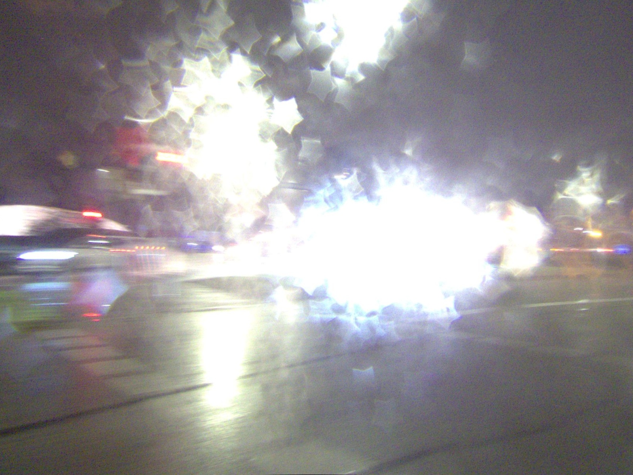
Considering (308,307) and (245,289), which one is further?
(245,289)

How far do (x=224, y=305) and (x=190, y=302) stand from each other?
34.6 inches

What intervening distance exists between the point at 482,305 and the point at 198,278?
8045mm

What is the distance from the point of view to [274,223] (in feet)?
156

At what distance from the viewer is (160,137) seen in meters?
8.09

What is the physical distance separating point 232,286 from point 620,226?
25419 mm

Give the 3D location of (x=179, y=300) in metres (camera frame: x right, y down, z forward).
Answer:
(-2.96, 1.30, 8.35)

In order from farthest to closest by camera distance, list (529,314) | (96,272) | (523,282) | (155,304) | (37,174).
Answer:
(37,174) > (96,272) > (523,282) > (155,304) > (529,314)

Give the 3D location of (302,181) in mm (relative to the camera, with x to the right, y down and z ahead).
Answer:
(-459, -1737, 12694)

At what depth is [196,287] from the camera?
1037cm

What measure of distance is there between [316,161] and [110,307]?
7.57 m

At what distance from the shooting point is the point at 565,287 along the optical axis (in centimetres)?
1094

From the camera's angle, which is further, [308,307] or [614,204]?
[614,204]

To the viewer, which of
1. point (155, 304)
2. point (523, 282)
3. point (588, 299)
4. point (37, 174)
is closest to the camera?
point (155, 304)

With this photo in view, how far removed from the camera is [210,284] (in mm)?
10870

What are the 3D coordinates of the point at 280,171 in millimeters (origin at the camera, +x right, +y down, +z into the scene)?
(-1141, -1984, 12280)

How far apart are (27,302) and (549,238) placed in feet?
240

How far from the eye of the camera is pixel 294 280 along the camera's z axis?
10.7m

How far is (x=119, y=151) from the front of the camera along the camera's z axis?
33.9ft

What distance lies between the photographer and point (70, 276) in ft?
47.5

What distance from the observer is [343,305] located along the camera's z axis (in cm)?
796

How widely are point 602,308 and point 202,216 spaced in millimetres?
65323

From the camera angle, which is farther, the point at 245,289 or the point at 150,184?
the point at 245,289
